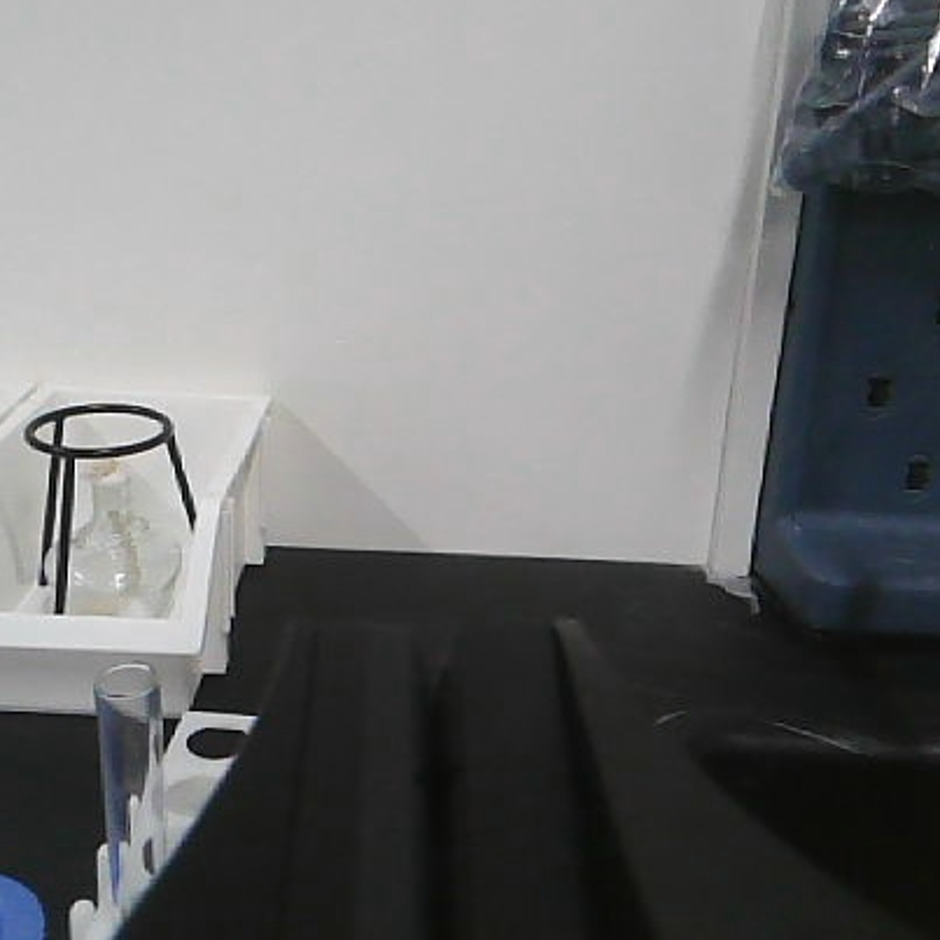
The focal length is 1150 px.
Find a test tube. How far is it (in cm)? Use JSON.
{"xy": [127, 693], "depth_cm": 32.7}
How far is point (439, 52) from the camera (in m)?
0.710
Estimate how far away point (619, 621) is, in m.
0.733
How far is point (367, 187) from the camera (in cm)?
73.7
